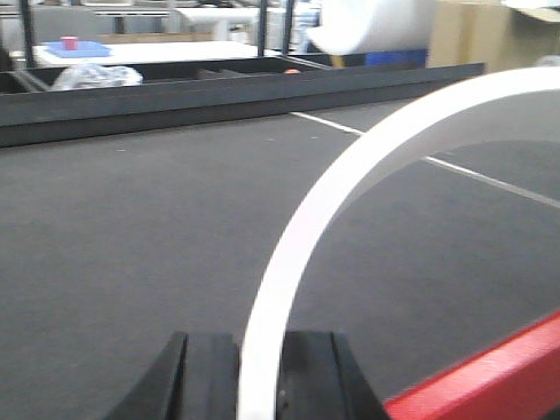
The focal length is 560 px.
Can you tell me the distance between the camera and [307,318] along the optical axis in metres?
0.582

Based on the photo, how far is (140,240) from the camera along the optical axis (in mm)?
729

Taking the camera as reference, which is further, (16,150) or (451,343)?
(16,150)

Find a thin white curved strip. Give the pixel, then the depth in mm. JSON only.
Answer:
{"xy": [352, 176], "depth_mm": 183}

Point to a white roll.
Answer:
[397, 10]

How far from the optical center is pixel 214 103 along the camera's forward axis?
132.0cm

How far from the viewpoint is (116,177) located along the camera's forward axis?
36.91 inches

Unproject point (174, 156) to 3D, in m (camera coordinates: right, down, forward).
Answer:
(-0.199, -0.102, 1.061)

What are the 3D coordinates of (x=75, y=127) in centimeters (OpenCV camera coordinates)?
(-40.4, -16.3, 110.1)

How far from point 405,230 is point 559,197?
32.2cm

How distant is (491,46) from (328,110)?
0.693 m

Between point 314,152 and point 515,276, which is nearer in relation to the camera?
point 515,276

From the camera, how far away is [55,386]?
0.471 m

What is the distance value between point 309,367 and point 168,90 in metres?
1.175

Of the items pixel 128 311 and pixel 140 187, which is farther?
pixel 140 187

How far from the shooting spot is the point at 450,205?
904 mm

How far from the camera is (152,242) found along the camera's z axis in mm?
728

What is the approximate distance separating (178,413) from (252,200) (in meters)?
0.786

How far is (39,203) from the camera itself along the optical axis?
2.699ft
